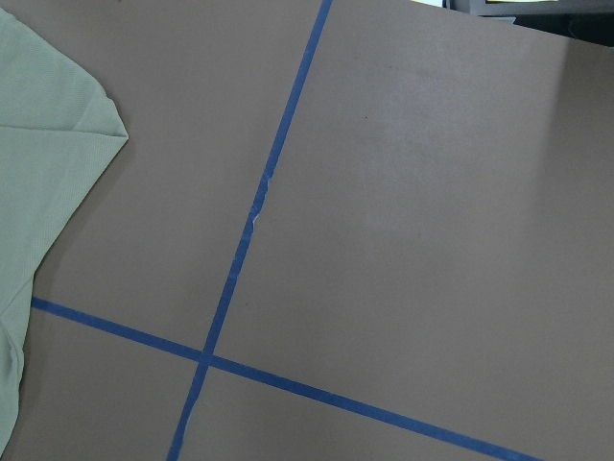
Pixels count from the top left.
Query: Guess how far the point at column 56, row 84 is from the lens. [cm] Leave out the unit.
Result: 46.1
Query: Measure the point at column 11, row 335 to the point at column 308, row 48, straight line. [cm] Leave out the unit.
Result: 40.0
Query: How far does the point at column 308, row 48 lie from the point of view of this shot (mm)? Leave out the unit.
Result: 456
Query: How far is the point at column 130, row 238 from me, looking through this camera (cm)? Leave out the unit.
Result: 42.9
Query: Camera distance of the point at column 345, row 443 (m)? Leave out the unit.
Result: 0.387
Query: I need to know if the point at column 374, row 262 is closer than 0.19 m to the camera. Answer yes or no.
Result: no
